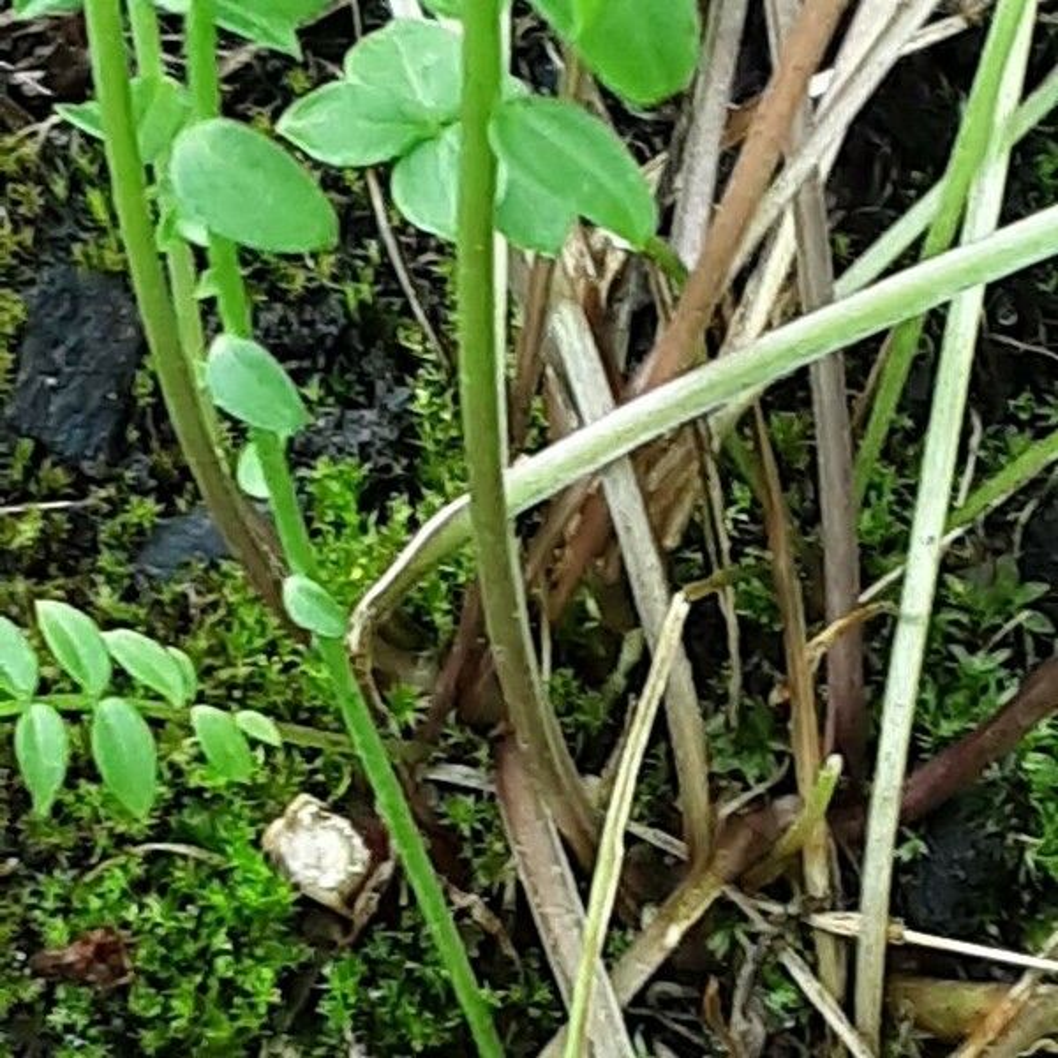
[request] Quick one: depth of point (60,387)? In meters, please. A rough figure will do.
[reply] 0.31 meters
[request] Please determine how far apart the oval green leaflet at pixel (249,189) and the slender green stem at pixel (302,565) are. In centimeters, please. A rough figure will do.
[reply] 5 centimeters
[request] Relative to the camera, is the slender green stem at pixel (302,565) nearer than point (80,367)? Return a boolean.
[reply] True
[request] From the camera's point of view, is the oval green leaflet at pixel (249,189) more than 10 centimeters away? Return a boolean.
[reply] True
